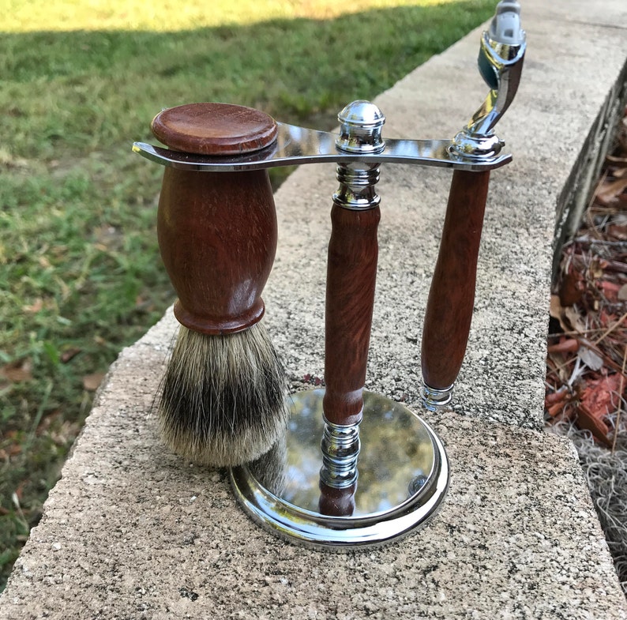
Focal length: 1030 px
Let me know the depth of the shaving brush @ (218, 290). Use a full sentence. The shaving brush @ (218, 290) lies at roughly 31.6 cm from the camera.
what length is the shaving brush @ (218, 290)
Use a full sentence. In real life, the shaving brush @ (218, 290) is about 11.2 cm long.
